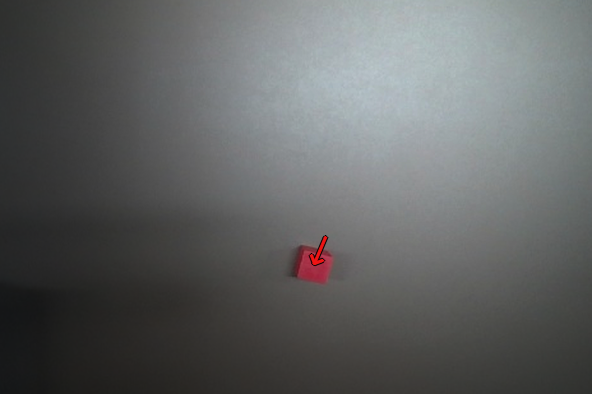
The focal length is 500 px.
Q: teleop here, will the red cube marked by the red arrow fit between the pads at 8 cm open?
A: yes
